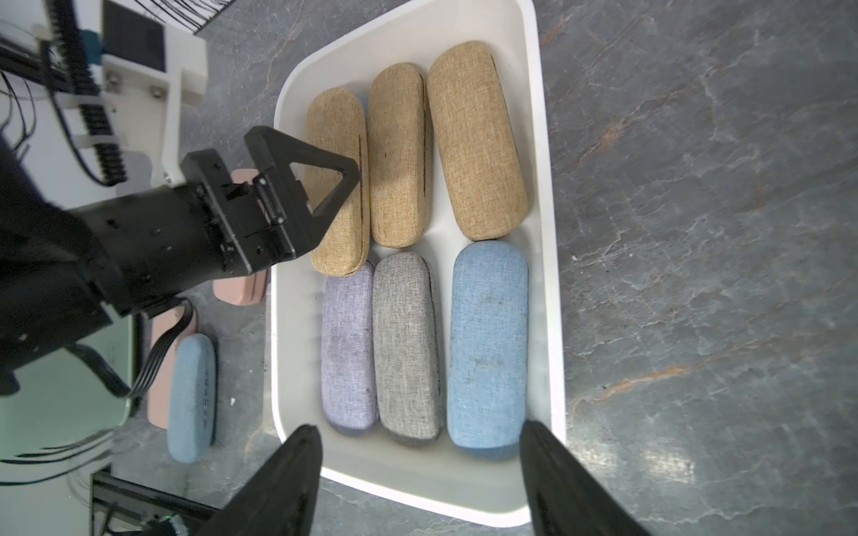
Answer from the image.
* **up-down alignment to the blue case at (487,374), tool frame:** 3 in down
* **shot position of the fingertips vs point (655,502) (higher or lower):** higher
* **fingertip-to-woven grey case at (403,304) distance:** 6 in
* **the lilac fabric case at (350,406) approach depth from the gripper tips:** 5 in
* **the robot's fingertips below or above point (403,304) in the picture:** below
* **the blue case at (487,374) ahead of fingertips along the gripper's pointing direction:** 4 in
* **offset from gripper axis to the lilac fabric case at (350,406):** 3 in to the left / 6 in down
